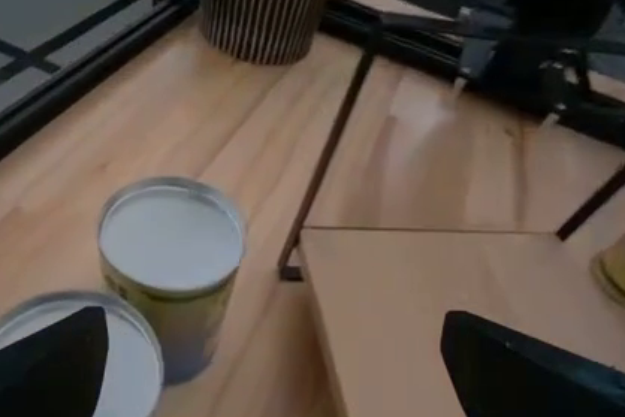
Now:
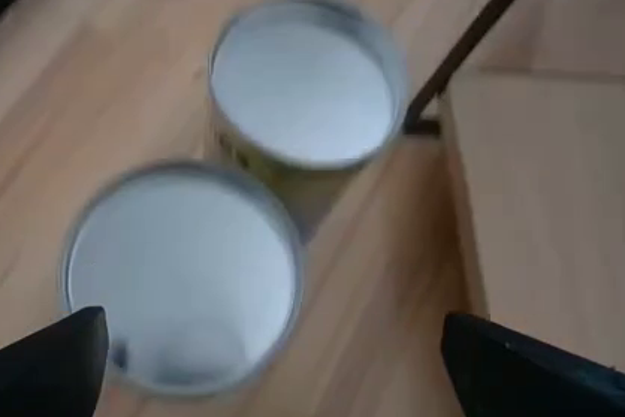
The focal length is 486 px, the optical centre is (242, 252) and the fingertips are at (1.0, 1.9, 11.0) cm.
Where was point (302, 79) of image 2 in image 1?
[171, 234]
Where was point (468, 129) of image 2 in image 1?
[317, 270]
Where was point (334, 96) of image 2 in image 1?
[195, 244]
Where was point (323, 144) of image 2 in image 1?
[185, 276]
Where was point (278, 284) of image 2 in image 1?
[150, 382]
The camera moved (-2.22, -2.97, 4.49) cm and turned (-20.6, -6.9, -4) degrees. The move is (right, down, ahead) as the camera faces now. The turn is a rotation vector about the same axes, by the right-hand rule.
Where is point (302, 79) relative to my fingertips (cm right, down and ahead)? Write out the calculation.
Match in image 1: (171, 234)
Lens distortion: small
Corrected for the turn = (171, 234) rotated by (20.6, 6.9, 4) degrees = (235, 46)
Disparity in x = 235 - 302 = -67 px
Pixels from centre = 235 - 242 = -7 px
Depth = (focal length * move right - pixels from centre * move ahead) / disparity = (486 * (-2.22) - (-7) * 4.49) / (-67) = (-1078.92 - (-31.43)) / (-67) = -1047.49 / (-67) = 15.6 cm
Right of the camera = (x - centre x) * depth / focal length = (302 - 242) * 15.6 / 486 = 1.9 cm
Down from the camera = (y - centre y) * depth / focal length = (79 - 252) * 15.6 / 486 = -5.6 cm
Offset = (right, down, depth) - fingertips = (1.9, -5.6, 15.6) - (1.0, 1.9, 11.0) = (0.9, -7.5, 4.6) cm
Is that point where the fingertips would close? no
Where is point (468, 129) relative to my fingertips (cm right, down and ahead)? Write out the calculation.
Match in image 1: (317, 270)
Lens distortion: small
Corrected for the turn = (317, 270) rotated by (20.6, 6.9, 4) degrees = (389, 96)
Disparity in x = 389 - 468 = -79 px
Pixels from centre = 389 - 242 = 147 px
Depth = (focal length * move right - pixels from centre * move ahead) / disparity = (486 * (-2.22) - 147 * 4.49) / (-79) = (-1078.92 - 660.03) / (-79) = -1738.95 / (-79) = 22.0 cm
Right of the camera = (x - centre x) * depth / focal length = (468 - 242) * 22.0 / 486 = 10.2 cm
Down from the camera = (y - centre y) * depth / focal length = (129 - 252) * 22.0 / 486 = -5.6 cm
Offset = (right, down, depth) - fingertips = (10.2, -5.6, 22.0) - (1.0, 1.9, 11.0) = (9.2, -7.5, 11.0) cm
Is that point where the fingertips would close? no
